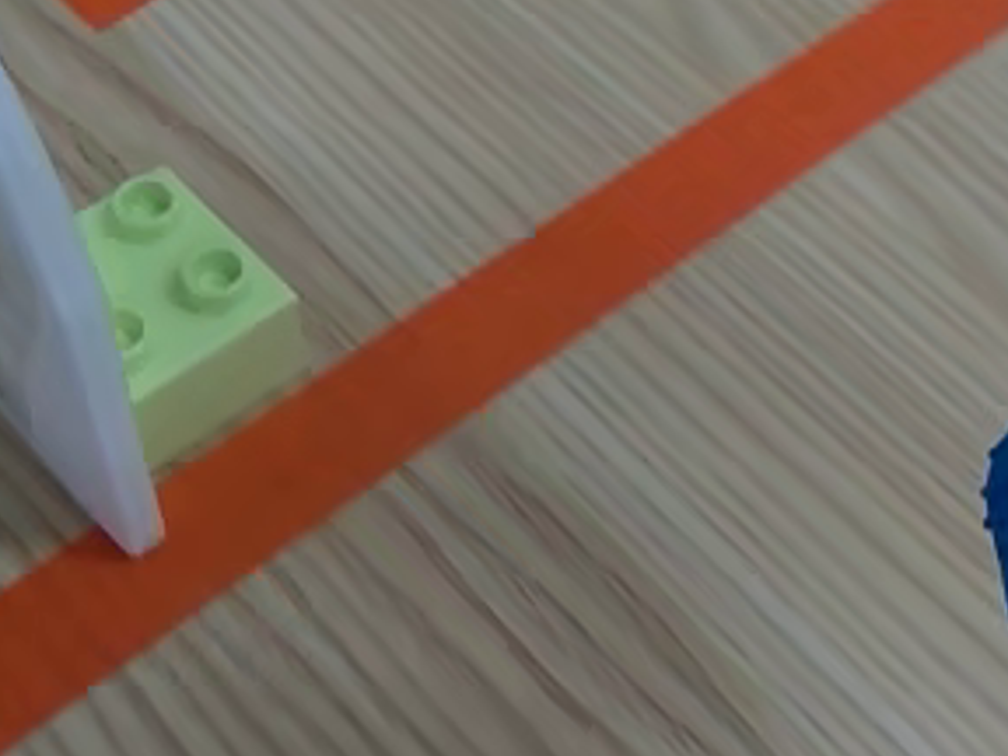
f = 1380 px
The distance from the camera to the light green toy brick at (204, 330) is 190 mm.
